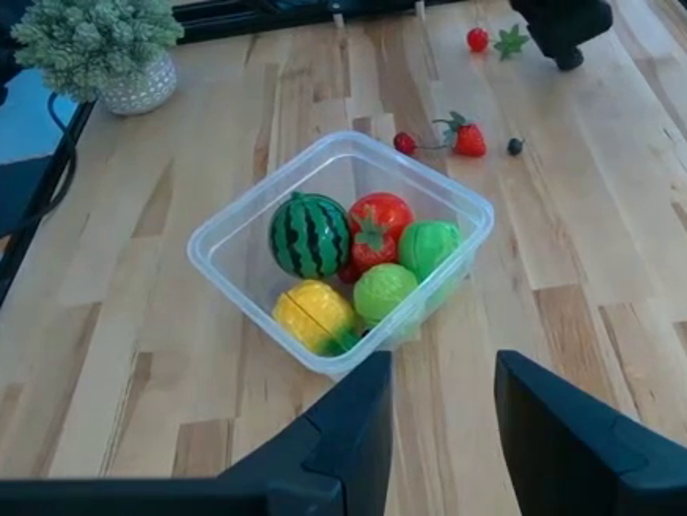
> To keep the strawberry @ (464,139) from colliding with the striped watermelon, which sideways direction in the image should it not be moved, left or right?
left
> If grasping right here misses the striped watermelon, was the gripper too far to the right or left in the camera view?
right
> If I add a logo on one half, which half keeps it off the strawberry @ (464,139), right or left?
left
